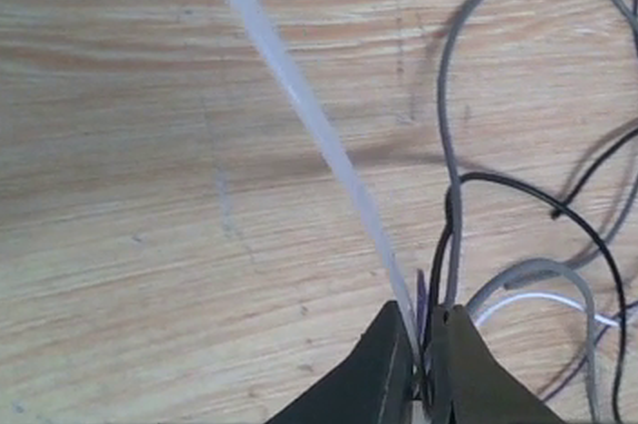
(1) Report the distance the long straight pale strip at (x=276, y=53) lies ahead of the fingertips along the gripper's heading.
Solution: Approximately 0.081m
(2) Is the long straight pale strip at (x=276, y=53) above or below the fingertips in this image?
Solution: Above
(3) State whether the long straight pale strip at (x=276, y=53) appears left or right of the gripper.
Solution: Left
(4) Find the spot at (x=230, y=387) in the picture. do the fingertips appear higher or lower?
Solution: Higher
